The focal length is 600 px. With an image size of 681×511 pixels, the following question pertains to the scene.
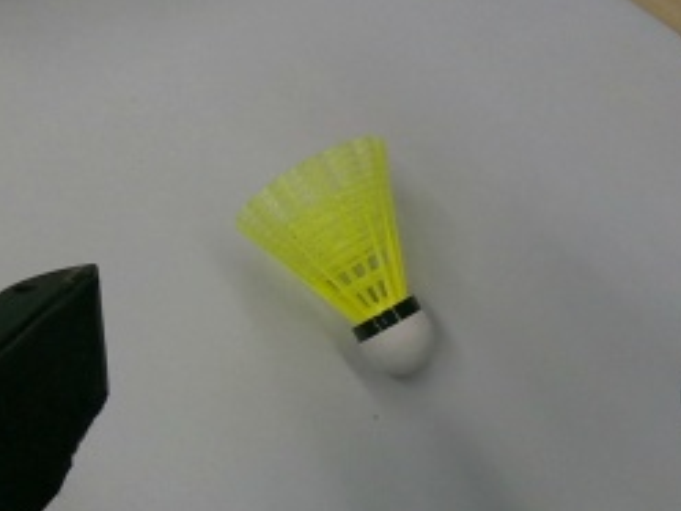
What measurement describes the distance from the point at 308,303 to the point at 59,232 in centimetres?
11.3

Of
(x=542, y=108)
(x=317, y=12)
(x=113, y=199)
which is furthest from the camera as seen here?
(x=317, y=12)

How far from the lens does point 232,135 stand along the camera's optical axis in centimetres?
27.5

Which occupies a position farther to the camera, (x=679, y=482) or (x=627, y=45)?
(x=627, y=45)

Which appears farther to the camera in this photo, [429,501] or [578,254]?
[578,254]

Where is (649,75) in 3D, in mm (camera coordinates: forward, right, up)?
(290, 151, 88)

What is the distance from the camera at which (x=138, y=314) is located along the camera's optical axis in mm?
235

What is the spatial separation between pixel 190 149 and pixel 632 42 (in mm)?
227

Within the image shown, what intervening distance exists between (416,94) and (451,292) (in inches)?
4.08

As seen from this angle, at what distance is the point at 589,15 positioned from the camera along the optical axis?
1.014ft

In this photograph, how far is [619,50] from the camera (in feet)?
0.98

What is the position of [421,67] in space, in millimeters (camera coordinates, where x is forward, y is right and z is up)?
(293, 40, 93)

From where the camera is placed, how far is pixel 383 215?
0.693ft

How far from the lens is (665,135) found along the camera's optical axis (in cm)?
27.4

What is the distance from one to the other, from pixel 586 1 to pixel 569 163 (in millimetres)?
109

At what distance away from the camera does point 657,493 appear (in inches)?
7.99

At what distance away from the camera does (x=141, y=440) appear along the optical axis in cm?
21.4

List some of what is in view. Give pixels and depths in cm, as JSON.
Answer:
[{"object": "shuttlecock", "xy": [344, 245], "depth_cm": 20.7}]
